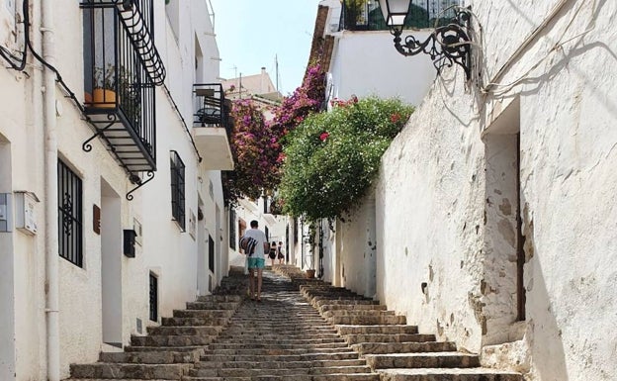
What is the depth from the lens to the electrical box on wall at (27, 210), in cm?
625.4
